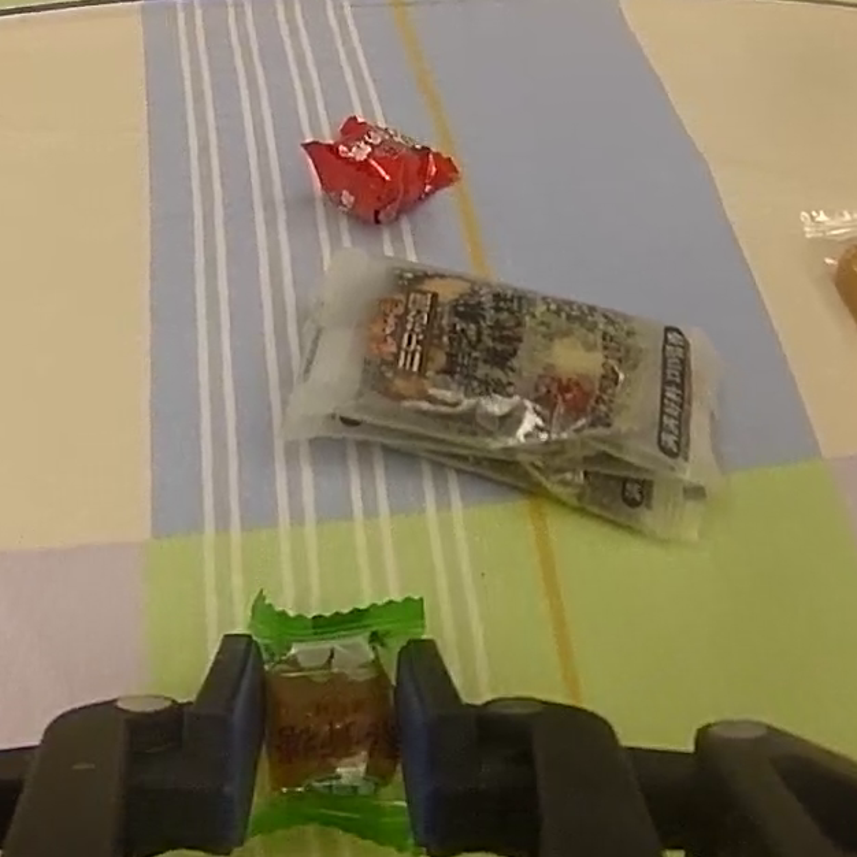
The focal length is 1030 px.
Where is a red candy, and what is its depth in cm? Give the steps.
Pixel: (373, 166)
Edges: (326, 195), (414, 142)
Apparent span = sqrt((414 - 326)**2 + (195 - 142)**2) = 103 px
Actual span ~ 2.5 cm
Distance = focal length * actual span / apparent span = 1030 * 2.5 / 103 = 25.0 cm
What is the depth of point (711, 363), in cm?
20.9
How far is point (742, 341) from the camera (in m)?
0.228
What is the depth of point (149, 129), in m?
0.254
